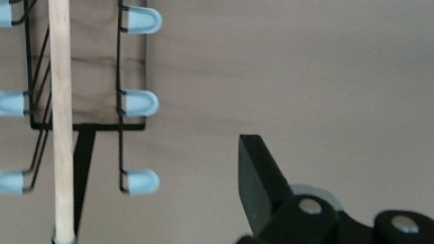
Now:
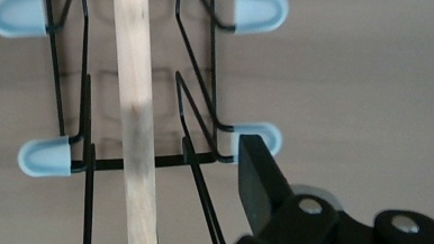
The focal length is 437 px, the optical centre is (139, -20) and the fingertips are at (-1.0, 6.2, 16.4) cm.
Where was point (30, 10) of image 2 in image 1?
[3, 11]
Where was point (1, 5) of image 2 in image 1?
out of view
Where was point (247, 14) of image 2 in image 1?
[135, 22]
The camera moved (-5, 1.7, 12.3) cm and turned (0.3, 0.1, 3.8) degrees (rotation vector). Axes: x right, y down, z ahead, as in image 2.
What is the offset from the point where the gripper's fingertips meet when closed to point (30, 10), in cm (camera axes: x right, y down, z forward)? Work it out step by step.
In image 1: (3, 11)
Lens distortion: small, but the shift is too small to rely on once the turn is undone
Depth ≈ 19.1 cm
Right of the camera = (x − centre x) × depth ÷ focal length = (30 − 139) × 19.1 ÷ 437 = -4.8 cm
Down from the camera = (y − centre y) × depth ÷ focal length = (10 − (-20)) × 19.1 ÷ 437 = 1.3 cm
From the fingertips = (right, down, depth) − fingertips = (-4.8, 1.3, 19.1) − (-1.0, 6.2, 16.4) = (-3.8, -4.9, 2.7) cm
If I closed now, would that point be between the fingertips? no
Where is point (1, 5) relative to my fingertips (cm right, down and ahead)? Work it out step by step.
In image 1: out of view, so can't triangulate
Depth ≈ 19.1 cm
Right of the camera = (x − centre x) × depth ÷ focal length = (1 − 139) × 19.1 ÷ 437 = -6.0 cm
Down from the camera = (y − centre y) × depth ÷ focal length = (5 − (-20)) × 19.1 ÷ 437 = 1.1 cm
From the fingertips = (right, down, depth) − fingertips = (-6.0, 1.1, 19.1) − (-1.0, 6.2, 16.4) = (-5.0, -5.1, 2.7) cm
If I closed now, would that point be between the fingertips? no
